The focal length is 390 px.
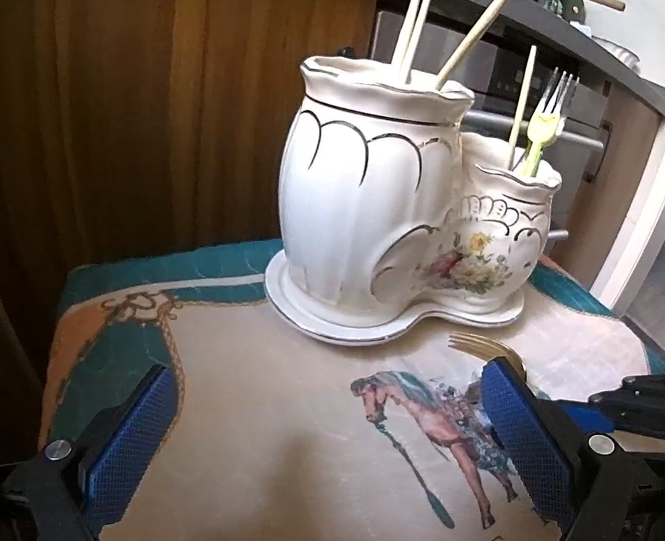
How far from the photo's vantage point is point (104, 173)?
34.3cm

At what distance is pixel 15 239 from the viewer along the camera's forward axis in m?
0.328

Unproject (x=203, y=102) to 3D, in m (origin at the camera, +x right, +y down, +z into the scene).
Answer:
(-0.130, -0.169, 0.349)

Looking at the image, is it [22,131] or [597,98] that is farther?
[597,98]

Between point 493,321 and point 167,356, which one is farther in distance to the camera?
point 493,321

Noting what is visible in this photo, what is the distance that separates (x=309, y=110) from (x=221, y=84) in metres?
0.236

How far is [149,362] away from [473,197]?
19.4cm

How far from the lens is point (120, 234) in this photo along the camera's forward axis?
391 mm

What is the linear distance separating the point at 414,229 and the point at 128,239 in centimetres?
35.4

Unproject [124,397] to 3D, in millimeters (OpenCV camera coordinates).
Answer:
(-105, 65, 167)

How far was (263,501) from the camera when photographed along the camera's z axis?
14.3 cm

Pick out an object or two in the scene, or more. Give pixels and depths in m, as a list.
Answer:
- cloth-covered table [281,472]: 0.157 m
- white ceramic two-pot utensil holder [393,215]: 0.166 m
- metal fork [549,109]: 0.225 m
- gold fork [481,346]: 0.243 m

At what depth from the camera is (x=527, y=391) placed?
92 millimetres

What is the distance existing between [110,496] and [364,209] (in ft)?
0.461

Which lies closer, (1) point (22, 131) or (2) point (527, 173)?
(2) point (527, 173)

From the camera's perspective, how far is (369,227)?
0.552ft

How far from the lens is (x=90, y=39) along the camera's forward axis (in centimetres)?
25.8

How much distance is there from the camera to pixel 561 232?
0.720 meters
